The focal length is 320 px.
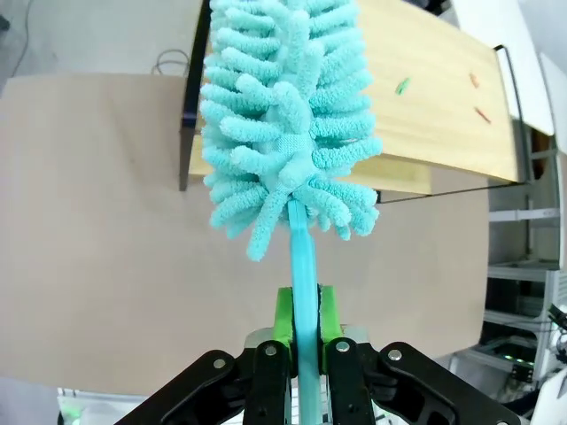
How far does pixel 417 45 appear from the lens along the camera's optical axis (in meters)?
0.300

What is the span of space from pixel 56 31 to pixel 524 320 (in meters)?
2.931

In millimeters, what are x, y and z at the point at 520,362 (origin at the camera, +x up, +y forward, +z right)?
(-850, 1372, 1384)

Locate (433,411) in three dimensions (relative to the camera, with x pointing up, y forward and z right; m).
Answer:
(-0.059, 0.078, 0.046)

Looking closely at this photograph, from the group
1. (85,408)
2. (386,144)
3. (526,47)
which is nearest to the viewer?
(386,144)

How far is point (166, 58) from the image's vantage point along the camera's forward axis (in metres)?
1.315

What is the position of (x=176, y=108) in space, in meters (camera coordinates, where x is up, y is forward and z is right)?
(0.199, 0.543, -0.195)

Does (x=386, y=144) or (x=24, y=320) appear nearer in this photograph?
(x=386, y=144)

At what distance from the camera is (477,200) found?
78.2cm

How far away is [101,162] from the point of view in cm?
49.8

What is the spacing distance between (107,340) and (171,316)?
5.21 inches

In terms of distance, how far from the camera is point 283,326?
11.8cm

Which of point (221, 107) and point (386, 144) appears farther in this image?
point (386, 144)

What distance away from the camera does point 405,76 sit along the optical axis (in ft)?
0.949

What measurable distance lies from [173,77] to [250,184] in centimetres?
51.8

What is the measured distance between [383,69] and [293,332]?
0.869 ft

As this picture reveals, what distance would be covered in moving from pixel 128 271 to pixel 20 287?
22.6cm

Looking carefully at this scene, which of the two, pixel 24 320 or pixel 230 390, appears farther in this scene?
pixel 24 320

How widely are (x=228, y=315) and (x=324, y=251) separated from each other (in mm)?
222

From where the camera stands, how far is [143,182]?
1.713 feet

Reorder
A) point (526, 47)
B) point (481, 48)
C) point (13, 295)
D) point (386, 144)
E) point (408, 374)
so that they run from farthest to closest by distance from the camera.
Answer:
point (526, 47), point (13, 295), point (481, 48), point (386, 144), point (408, 374)

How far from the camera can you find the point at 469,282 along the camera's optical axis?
0.764 m

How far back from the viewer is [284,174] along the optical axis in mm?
112
